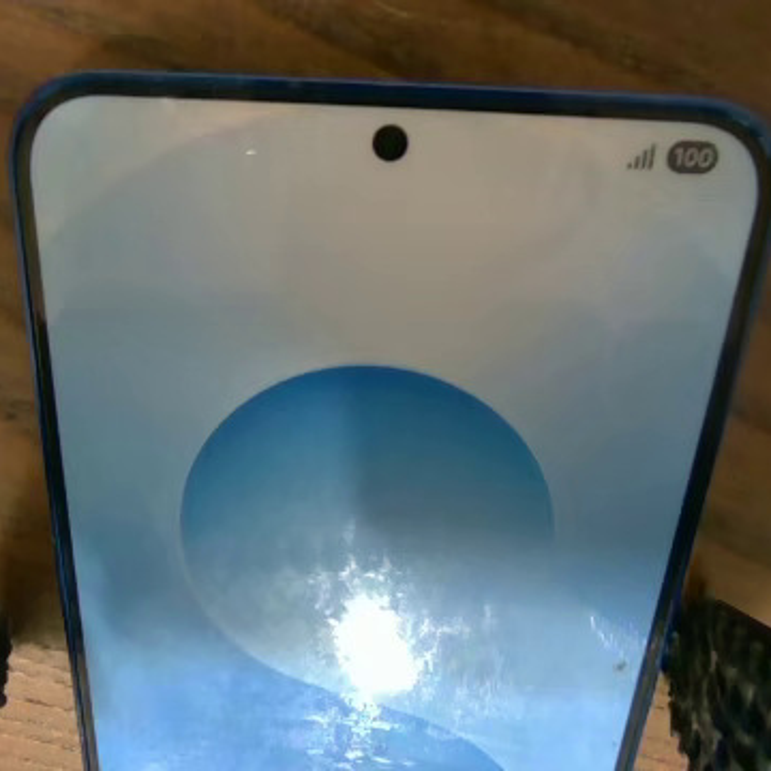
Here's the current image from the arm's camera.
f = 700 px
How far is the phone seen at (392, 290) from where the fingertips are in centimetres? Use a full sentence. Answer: From the end effector fingertips to the phone it is 5.0 centimetres.
